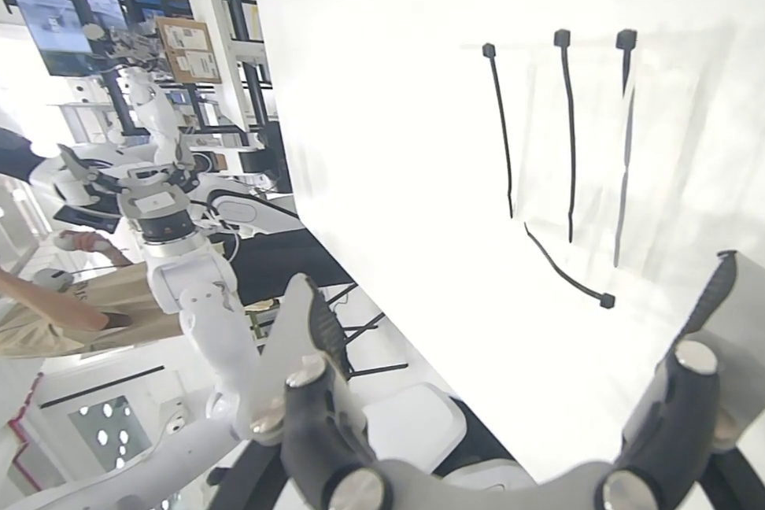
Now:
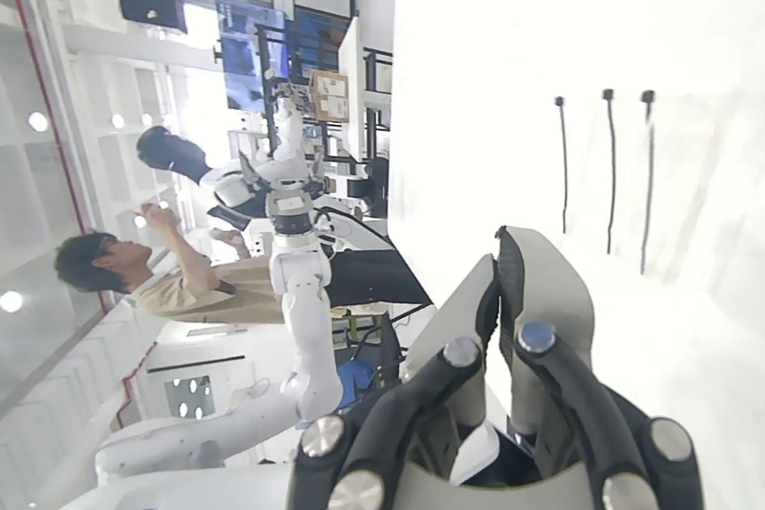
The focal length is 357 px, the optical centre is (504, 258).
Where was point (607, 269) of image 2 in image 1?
[571, 262]
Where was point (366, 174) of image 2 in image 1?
[261, 143]
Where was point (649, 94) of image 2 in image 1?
[628, 35]
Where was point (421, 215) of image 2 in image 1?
[335, 194]
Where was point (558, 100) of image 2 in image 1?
[487, 49]
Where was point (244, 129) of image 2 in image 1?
[85, 101]
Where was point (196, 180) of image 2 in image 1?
[24, 178]
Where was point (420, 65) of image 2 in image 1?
[293, 4]
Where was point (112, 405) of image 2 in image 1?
[3, 453]
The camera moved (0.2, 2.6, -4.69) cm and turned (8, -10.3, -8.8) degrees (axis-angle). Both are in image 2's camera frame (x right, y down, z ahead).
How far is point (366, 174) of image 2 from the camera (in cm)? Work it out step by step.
Same point in image 1: (261, 143)
Lens distortion: small
Corrected for the turn = (261, 143) rotated by (-8, 10.3, 8.8) degrees = (366, 177)
Parallax in y = 177 - 174 = 3 px, too small to triangulate
Estimated depth ~ 310.2 cm
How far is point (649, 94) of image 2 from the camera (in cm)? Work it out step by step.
Same point in image 1: (628, 35)
Lens distortion: small
Corrected for the turn = (628, 35) rotated by (-8, 10.3, 8.8) degrees = (724, 109)
Parallax in x = 724 - 649 = 75 px
Pixels from centre = 724 - 504 = 220 px
Depth = (focal length * move right - pixels from centre * move ahead) / parallax = (357 * 0.2 - 220 * (-4.69)) / 75 = (71.4 - (-1031.8)) / 75 = 1103.2 / 75 = 14.7 cm
